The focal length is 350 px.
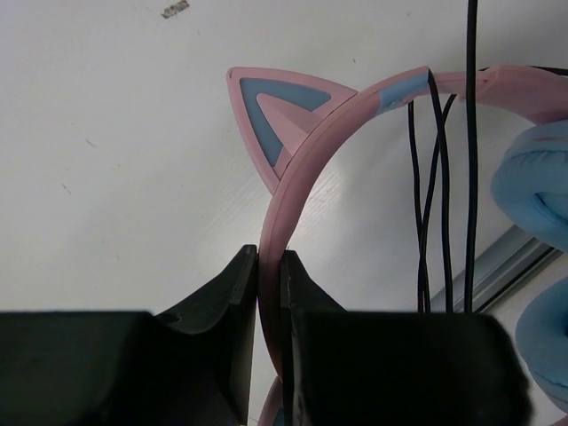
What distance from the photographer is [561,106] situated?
5.85 inches

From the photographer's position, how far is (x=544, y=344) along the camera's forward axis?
0.498ft

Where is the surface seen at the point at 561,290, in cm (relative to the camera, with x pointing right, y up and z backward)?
(12.8, -3.4, -15.9)

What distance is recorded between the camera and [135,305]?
1.325ft

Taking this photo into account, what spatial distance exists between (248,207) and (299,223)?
56mm

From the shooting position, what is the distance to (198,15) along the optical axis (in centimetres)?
35.0

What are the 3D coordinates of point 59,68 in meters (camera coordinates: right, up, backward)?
(-0.257, 0.168, -0.393)

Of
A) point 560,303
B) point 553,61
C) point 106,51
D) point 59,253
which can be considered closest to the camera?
point 560,303

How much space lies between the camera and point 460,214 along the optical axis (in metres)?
0.317

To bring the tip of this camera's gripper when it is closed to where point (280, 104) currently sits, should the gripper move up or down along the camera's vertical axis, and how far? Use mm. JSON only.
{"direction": "up", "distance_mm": 60}

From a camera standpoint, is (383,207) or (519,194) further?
(383,207)

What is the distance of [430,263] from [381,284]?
0.166 feet

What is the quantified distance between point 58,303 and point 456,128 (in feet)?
1.600

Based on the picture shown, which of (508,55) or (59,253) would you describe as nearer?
(508,55)

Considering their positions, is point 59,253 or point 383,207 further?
point 59,253

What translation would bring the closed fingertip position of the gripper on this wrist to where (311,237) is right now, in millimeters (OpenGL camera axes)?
(33, -4, -200)

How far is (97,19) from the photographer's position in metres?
0.376

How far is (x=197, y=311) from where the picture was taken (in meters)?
0.080

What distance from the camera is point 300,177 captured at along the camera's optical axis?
13.1 centimetres

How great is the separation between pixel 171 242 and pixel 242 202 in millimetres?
95

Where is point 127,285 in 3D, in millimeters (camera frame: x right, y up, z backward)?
(-182, -80, -403)

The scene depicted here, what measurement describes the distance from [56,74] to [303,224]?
33.2cm

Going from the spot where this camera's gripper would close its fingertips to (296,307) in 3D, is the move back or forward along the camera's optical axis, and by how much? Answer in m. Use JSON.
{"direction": "back", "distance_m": 0.066}

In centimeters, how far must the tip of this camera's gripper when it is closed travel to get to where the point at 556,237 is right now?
13.8

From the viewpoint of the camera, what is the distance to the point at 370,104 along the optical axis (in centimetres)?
13.4

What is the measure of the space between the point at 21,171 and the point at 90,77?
14.8cm

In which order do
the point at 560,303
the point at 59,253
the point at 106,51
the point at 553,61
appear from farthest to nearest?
1. the point at 59,253
2. the point at 106,51
3. the point at 553,61
4. the point at 560,303
